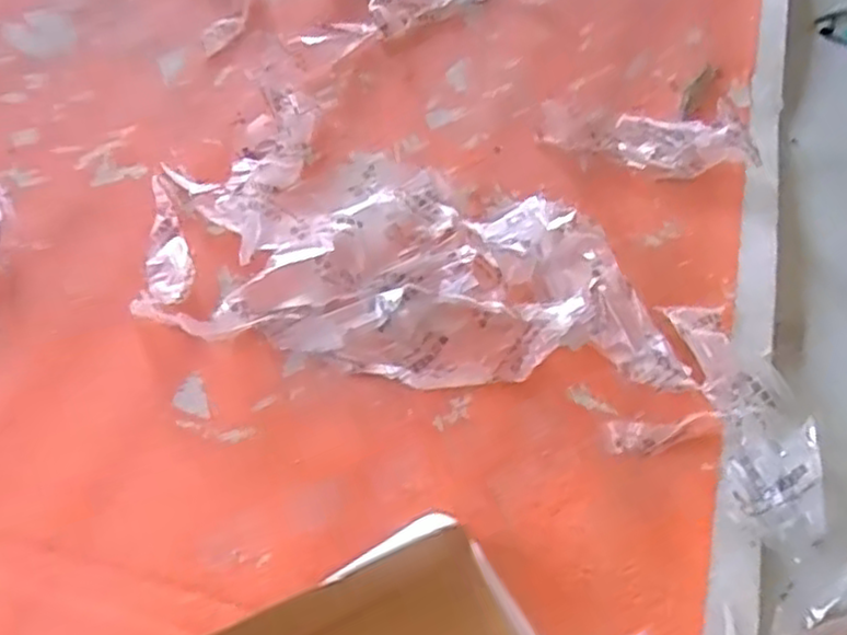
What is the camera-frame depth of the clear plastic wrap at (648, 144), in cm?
80.7
